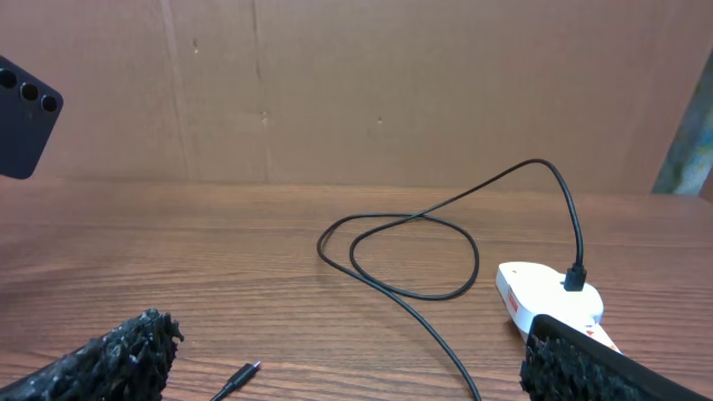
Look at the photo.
<question>Range to the spot at (215,118)?</question>
<answer>24 in.</answer>
<question>The spot at (579,19) is how far from the camera?</question>
<answer>20 in.</answer>
<question>Looking at this photo, is the spot at (679,256) or the spot at (172,184) farther from where the picture was taken?</question>
<answer>The spot at (172,184).</answer>
<question>How far would I have to move to get from the spot at (679,256) to the spot at (215,118) in a straight line?</question>
<answer>27 in.</answer>
<question>Give me the depth of the spot at (324,245).</question>
<answer>18 in.</answer>
<question>So how far away from us is the spot at (331,219) in this picture?</question>
<answer>21 in.</answer>
<question>Distance of the spot at (84,32) from the lens?</question>
<answer>22 in.</answer>
